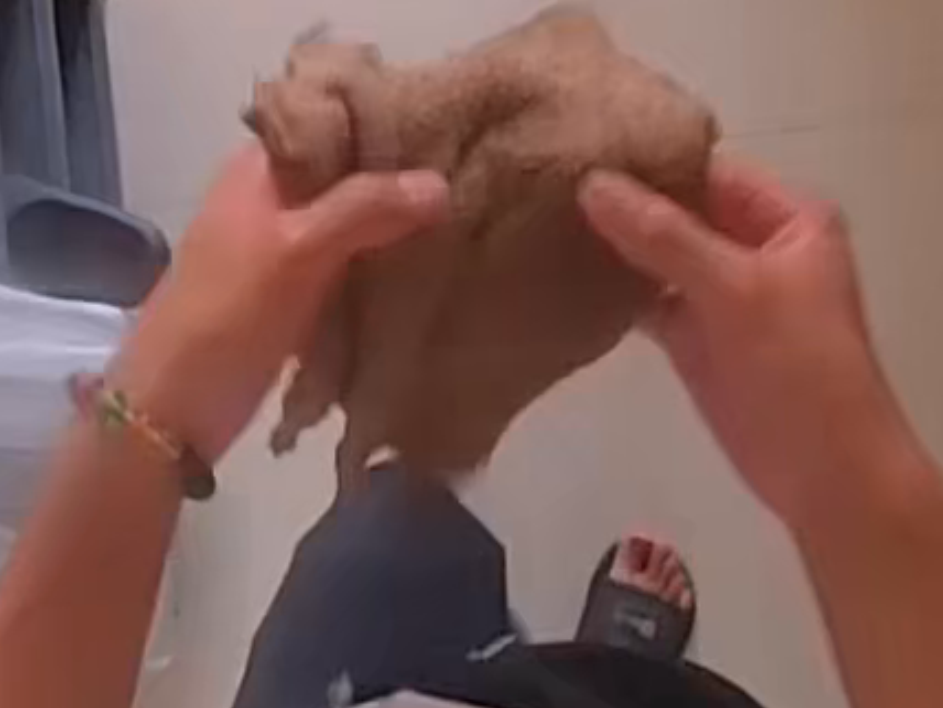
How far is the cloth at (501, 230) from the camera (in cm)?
49.6
